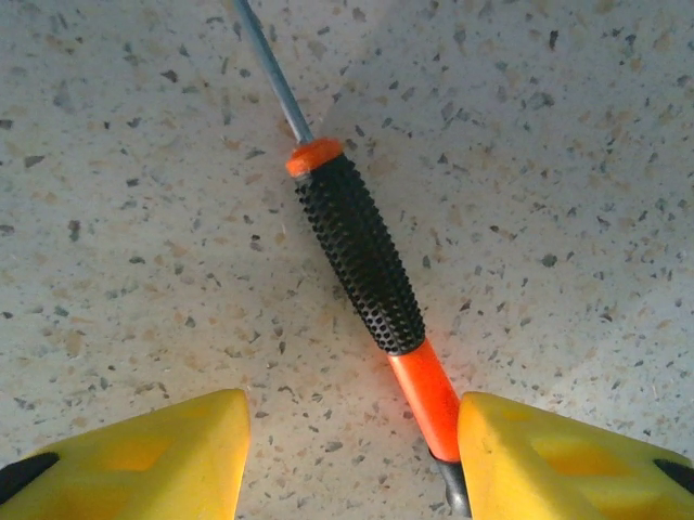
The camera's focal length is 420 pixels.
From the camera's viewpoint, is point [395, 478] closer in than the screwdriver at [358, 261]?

No

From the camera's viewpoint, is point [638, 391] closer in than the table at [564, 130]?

No

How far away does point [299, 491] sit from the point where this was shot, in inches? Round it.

About 4 in

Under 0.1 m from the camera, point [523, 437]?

Yes

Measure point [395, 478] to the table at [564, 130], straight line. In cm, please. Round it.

About 10 cm

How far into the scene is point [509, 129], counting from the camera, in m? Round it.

About 0.09 m

